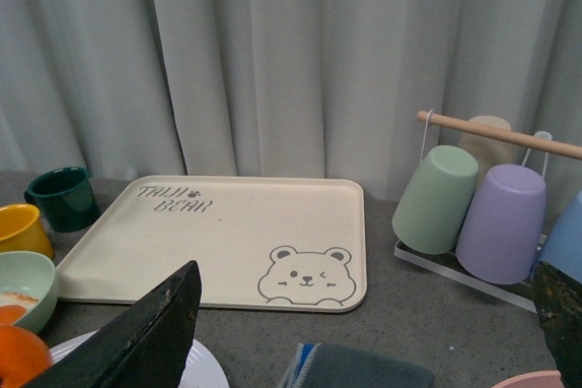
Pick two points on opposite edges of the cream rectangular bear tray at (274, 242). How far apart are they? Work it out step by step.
True size ≈ 38.1 cm
Opposite edges: (81, 239), (364, 246)
Apparent size = √((364 - 81)² + (246 - 239)²) = 283 px
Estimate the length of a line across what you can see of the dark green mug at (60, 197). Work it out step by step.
True size ≈ 9.0 cm
Opposite edges: (53, 171), (69, 231)
Apparent size = √((69 - 53)² + (231 - 171)²) = 62 px
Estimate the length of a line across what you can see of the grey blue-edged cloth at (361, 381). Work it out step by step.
True size ≈ 13.6 cm
Opposite edges: (281, 381), (432, 381)
Apparent size = 432 - 281 = 151 px
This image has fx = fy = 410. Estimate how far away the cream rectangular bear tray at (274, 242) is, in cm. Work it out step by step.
Depth = focal length × true size / apparent size = 410 × 38.1 / 283 = 55.2 cm
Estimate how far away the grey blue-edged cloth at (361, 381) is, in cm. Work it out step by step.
Depth = focal length × true size / apparent size = 410 × 13.6 / 151 = 36.9 cm
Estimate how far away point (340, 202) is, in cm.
62.4
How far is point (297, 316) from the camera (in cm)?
43.9
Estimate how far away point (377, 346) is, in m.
0.404
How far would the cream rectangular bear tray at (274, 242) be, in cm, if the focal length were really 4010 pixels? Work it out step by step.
Depth = focal length × true size / apparent size = 4010 × 38.1 / 283 = 539.9 cm
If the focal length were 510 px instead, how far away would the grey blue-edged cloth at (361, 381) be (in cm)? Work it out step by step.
Depth = focal length × true size / apparent size = 510 × 13.6 / 151 = 45.9 cm
